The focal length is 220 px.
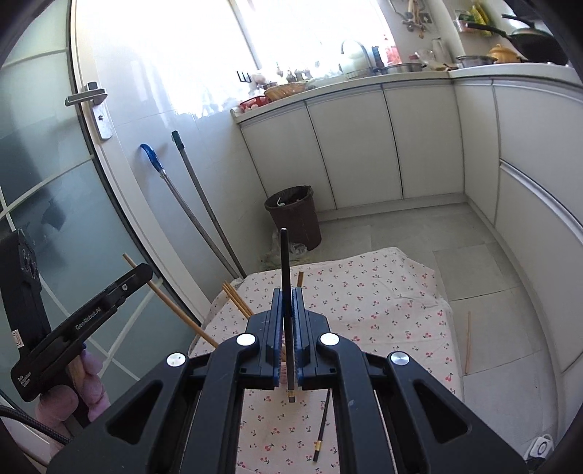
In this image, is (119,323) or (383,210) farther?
(383,210)

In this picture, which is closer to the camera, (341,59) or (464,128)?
(464,128)

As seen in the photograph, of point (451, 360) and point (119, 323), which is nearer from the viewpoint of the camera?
point (451, 360)

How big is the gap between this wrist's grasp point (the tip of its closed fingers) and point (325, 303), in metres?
0.42

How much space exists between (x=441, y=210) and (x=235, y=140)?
1.24 meters

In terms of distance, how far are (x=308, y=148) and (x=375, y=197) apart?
471 mm

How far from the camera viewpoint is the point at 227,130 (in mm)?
1053

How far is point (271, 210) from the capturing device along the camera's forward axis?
3.641 ft

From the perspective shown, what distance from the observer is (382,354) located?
36.8 centimetres

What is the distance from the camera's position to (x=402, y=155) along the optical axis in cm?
100.7

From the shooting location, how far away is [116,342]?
35.2cm

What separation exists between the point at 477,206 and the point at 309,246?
96.8cm

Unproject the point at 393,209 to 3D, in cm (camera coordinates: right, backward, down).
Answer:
(62.7, -121.5, -18.8)

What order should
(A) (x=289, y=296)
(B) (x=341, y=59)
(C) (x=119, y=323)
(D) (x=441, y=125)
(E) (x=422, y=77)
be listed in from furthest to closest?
(B) (x=341, y=59), (D) (x=441, y=125), (E) (x=422, y=77), (C) (x=119, y=323), (A) (x=289, y=296)

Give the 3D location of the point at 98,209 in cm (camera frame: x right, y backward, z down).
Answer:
(-43.2, -37.5, -7.3)

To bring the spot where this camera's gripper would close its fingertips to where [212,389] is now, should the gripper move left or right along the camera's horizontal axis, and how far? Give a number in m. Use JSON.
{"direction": "left", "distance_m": 0.023}

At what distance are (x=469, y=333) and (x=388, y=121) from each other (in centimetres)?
100.0

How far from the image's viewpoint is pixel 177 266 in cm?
57.1

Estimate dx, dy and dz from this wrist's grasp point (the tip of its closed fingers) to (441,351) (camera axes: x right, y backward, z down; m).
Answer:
(0.292, -0.185, 0.173)

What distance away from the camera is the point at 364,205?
4.107 ft

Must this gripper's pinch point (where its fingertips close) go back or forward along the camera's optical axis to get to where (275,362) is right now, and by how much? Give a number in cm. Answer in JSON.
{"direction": "back", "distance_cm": 5.8}

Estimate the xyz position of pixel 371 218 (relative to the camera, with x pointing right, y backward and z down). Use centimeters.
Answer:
(49.8, -127.2, -13.1)

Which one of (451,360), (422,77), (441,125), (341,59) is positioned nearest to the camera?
(451,360)

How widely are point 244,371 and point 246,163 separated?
4.088 ft

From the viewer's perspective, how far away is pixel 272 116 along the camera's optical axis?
1.07 meters

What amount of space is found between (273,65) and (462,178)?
159.4 cm

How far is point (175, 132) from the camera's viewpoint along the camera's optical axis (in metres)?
0.60
